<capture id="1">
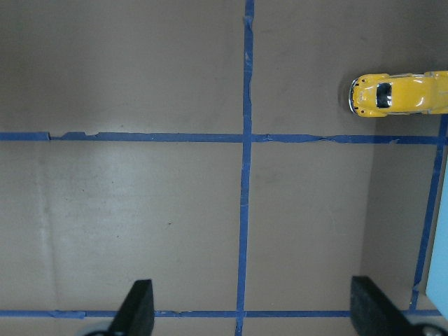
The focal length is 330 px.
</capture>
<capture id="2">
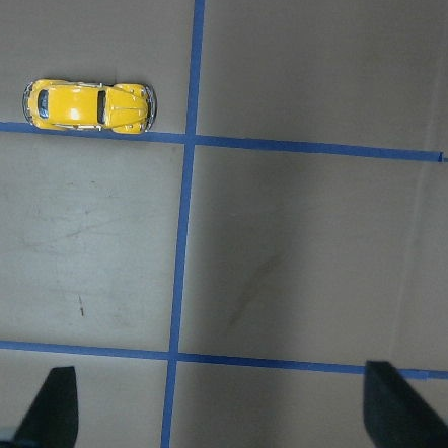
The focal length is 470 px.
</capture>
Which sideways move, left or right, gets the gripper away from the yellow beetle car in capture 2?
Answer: right
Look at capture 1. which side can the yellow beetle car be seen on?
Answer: right
